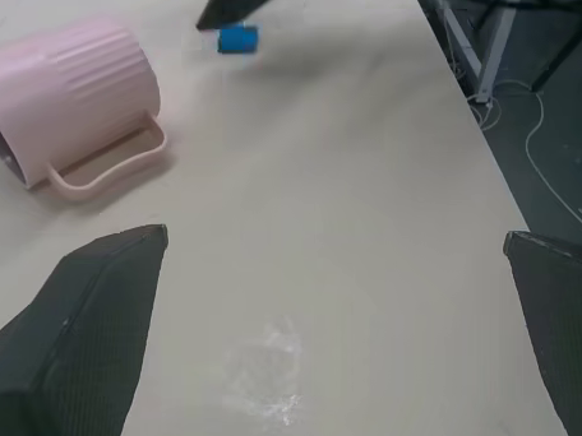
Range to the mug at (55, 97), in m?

I'd say 0.285 m.

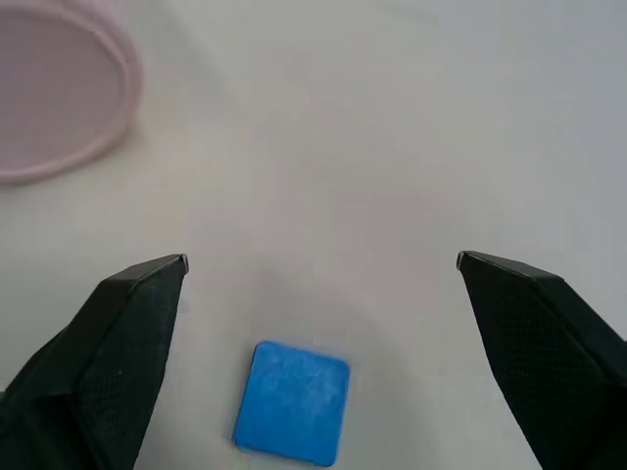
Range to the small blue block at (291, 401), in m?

I'd say 0.109 m.

